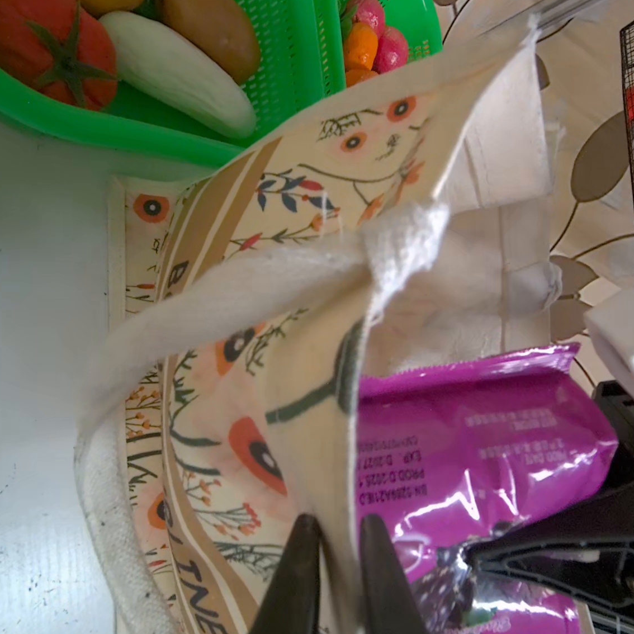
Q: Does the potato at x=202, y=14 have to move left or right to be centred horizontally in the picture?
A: Right
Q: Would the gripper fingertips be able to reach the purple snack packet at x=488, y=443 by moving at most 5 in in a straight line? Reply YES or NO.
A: YES
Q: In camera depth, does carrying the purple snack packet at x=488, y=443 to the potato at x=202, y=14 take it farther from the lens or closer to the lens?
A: Farther
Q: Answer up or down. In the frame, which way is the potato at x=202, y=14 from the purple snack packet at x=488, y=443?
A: Up
